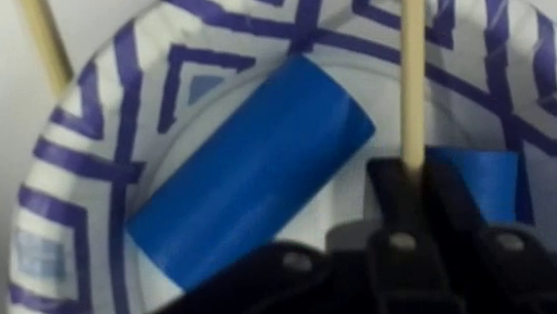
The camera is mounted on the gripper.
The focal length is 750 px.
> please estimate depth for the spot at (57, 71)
202 millimetres.
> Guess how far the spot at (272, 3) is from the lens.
169 millimetres.
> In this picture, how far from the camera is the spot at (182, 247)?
175 millimetres.
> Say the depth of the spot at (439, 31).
183 millimetres.
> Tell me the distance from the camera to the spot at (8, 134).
203 millimetres.
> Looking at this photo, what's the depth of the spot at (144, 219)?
179 millimetres.
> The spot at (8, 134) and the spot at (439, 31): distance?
117 millimetres.
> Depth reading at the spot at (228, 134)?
181 millimetres.
